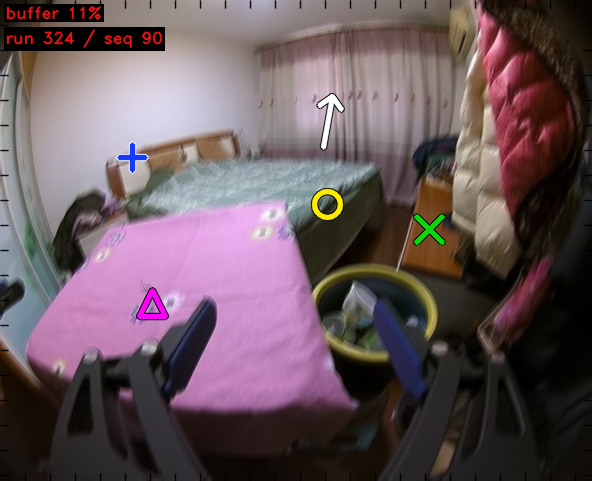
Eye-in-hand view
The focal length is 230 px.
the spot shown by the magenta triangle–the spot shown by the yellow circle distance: 106cm
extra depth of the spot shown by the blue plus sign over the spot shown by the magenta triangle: 158cm
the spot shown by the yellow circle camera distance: 124cm
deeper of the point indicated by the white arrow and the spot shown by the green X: the point indicated by the white arrow
